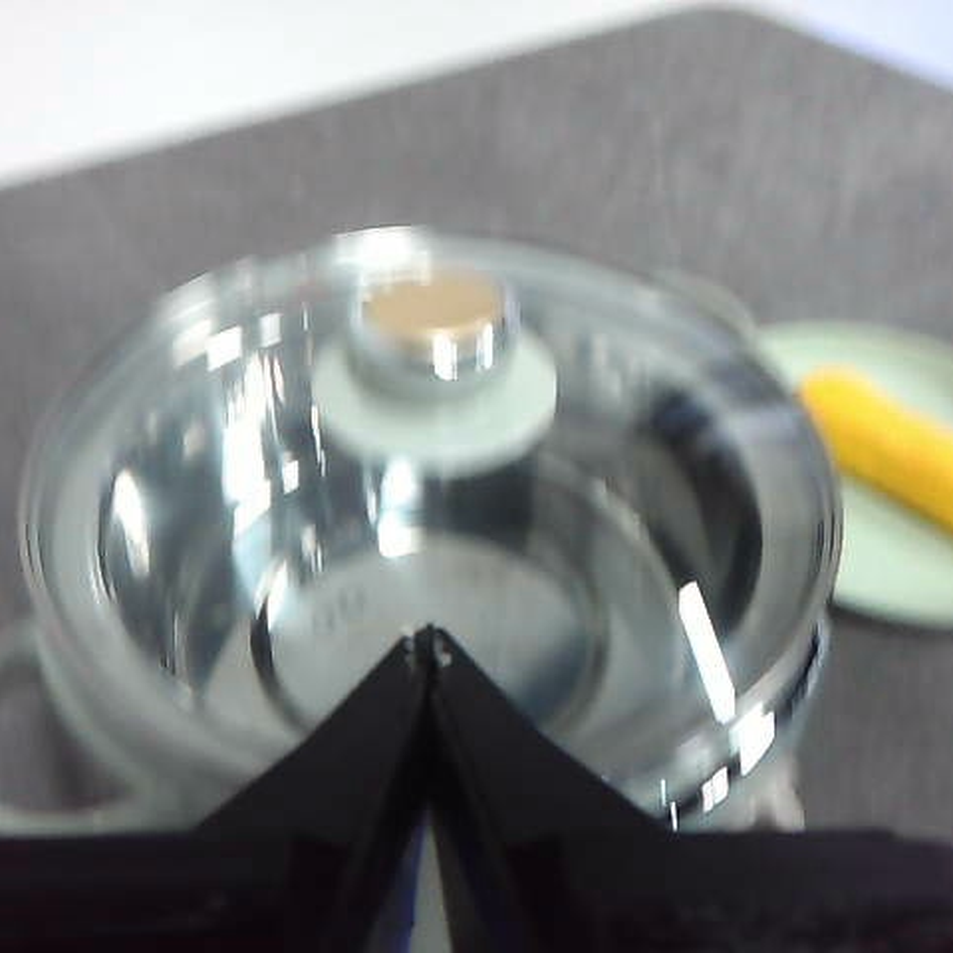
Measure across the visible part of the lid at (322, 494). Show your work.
Physical size: about 24.1 cm
Edge pixels: (31, 462), (834, 553)
Apparent size = sqrt((834 - 31)^2 + (553 - 462)^2) = 808 px
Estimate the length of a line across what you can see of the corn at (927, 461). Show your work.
Physical size: about 4.1 cm
Edge pixels: (903, 503), (946, 429)
Apparent size = sqrt((946 - 903)^2 + (503 - 429)^2) = 86 px
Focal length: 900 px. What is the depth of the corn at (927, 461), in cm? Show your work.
Distance from the camera = focal length * physical size / apparent size = 900 * 4.1 / 86 = 42.9 cm
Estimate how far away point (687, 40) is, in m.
0.891
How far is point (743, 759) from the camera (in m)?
0.226
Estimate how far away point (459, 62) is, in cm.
85.6
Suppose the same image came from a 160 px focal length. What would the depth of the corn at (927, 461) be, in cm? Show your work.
Distance from the camera = focal length * physical size / apparent size = 160 * 4.1 / 86 = 7.6 cm
